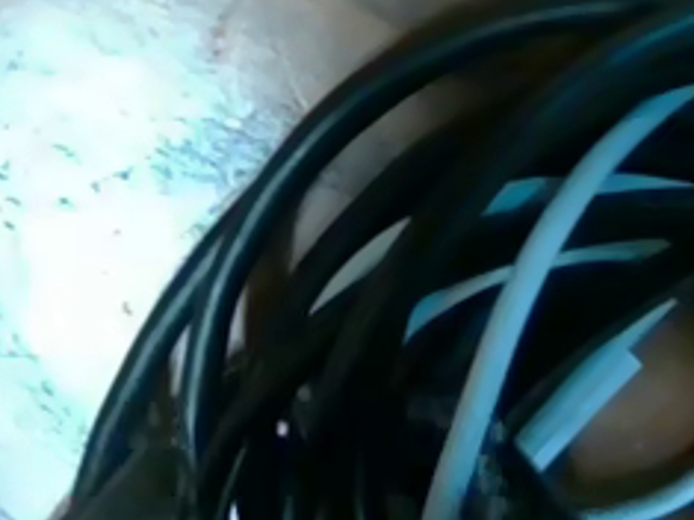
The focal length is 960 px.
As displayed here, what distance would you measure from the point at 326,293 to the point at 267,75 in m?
0.025

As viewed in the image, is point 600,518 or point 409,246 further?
point 600,518

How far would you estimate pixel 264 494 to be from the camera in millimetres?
107

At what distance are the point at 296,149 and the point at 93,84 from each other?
2.6cm

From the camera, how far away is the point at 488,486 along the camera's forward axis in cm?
8.3

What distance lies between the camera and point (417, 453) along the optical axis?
0.348ft

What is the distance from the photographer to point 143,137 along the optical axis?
0.110m

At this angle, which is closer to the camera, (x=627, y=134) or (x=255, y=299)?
(x=627, y=134)

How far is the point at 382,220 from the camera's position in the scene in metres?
0.105

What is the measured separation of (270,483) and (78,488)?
0.099 ft

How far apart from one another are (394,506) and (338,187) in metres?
0.036

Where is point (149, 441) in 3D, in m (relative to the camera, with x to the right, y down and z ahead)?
(-0.023, 0.021, 0.114)

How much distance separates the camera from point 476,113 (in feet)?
0.344

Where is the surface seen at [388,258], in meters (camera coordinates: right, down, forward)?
(0.004, 0.000, 0.098)

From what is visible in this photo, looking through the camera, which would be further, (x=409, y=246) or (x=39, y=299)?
(x=39, y=299)

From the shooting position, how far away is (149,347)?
0.111 metres

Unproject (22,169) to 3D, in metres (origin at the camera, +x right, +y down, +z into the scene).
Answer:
(-0.039, -0.011, 0.112)

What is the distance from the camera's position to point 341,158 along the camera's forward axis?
0.110 meters

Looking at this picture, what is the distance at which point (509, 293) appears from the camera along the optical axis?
91mm

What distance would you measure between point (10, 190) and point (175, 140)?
0.022 metres

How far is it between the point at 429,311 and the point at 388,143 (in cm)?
2.0
